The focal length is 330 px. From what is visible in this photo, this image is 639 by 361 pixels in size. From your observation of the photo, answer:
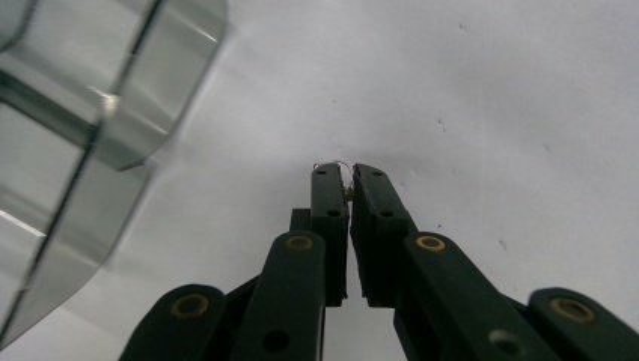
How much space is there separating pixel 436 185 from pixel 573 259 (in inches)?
2.53

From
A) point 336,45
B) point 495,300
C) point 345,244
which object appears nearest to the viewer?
point 495,300

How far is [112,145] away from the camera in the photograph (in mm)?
121

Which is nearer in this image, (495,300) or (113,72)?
(495,300)

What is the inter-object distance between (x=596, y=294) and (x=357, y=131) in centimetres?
11.8

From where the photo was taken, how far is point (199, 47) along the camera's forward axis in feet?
0.373

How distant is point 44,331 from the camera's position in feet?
0.476

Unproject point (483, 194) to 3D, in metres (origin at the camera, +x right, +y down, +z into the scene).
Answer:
(0.062, 0.006, 0.124)

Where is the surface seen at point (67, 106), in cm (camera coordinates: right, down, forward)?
(-9.2, -2.7, 11.9)

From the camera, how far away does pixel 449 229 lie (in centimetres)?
12.8

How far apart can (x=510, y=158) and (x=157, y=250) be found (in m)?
0.142

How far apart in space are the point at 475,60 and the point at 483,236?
6.6cm

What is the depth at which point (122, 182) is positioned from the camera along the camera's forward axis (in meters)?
0.126

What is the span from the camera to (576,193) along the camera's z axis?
4.82 inches

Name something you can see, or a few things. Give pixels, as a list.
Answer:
- thin wire (348,194)

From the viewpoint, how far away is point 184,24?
112 mm

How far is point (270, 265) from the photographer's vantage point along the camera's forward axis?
0.064 metres

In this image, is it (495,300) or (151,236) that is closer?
(495,300)
